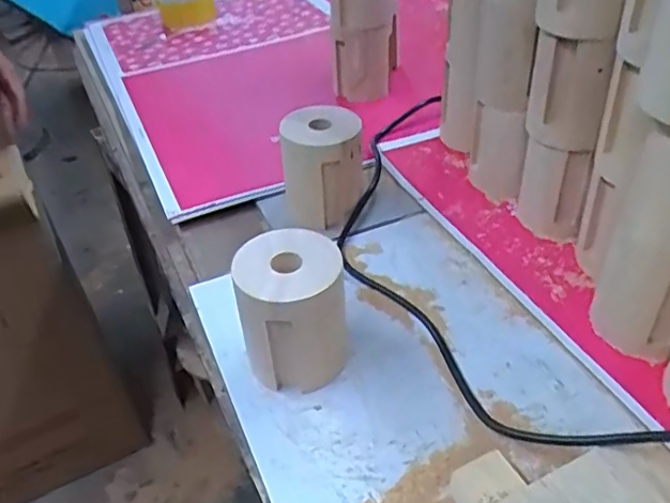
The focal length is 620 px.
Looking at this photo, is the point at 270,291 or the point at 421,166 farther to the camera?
the point at 421,166

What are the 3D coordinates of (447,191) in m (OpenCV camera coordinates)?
(0.126, -0.067, 0.689)

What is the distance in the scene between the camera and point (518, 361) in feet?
1.62

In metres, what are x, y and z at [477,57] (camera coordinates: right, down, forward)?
(0.144, -0.195, 0.621)

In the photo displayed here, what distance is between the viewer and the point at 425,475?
41.6 centimetres

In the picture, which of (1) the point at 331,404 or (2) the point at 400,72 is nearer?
(1) the point at 331,404

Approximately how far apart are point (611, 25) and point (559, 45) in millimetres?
52

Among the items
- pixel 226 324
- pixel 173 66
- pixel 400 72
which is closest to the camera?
pixel 226 324

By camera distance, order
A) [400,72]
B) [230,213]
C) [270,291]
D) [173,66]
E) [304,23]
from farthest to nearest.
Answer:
[304,23]
[173,66]
[400,72]
[230,213]
[270,291]

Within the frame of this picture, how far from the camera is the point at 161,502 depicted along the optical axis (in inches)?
46.09

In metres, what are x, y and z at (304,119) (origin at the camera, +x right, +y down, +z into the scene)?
(-0.031, -0.134, 0.626)

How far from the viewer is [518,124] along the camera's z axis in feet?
2.02

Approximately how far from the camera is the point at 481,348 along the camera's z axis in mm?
502

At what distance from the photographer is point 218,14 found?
51.54 inches

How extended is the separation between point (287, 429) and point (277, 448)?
16 millimetres

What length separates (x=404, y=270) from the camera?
1.940ft

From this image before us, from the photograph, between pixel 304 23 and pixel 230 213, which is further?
pixel 304 23

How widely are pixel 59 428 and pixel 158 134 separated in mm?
565

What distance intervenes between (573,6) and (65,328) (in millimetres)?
906

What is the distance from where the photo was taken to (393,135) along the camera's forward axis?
78.0 centimetres

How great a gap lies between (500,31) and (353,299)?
0.28 m

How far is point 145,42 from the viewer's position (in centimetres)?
123.0

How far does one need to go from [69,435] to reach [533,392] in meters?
0.95
